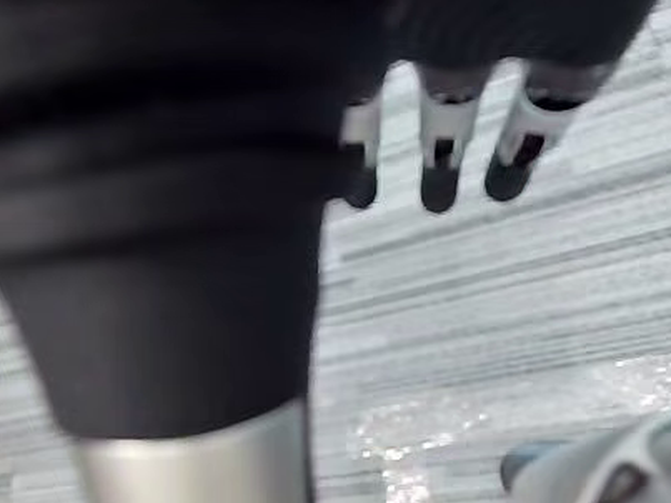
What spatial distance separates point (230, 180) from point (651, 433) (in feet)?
0.71

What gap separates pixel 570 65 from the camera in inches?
4.14

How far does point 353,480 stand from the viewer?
51.3 centimetres

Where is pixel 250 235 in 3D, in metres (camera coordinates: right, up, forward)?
(-0.008, 0.001, 0.048)

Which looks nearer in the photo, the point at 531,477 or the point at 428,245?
the point at 531,477

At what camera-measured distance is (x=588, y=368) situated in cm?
44.9

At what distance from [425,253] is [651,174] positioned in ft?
0.76

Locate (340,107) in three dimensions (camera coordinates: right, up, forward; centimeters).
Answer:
(0.1, 1.4, 5.3)

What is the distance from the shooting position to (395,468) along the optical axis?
49.7 centimetres

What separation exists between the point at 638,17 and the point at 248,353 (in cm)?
9.2

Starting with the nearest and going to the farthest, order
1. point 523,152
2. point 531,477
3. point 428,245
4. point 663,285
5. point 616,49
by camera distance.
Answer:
point 616,49, point 523,152, point 531,477, point 663,285, point 428,245

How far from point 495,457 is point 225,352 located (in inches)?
19.04

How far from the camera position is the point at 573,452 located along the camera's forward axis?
23.5 centimetres

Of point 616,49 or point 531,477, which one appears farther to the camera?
point 531,477

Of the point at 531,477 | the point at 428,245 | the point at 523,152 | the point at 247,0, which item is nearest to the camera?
the point at 247,0

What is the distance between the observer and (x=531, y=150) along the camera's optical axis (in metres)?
0.17

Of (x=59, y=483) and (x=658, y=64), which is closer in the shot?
(x=658, y=64)

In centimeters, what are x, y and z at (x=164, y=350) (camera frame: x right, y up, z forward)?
(-1.5, -0.9, 4.5)

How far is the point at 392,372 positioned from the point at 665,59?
0.42 m

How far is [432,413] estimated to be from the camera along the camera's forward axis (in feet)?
1.64

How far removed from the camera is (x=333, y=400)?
0.55 meters

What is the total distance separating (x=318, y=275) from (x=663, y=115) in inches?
22.24

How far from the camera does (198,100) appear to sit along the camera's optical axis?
0.146 feet
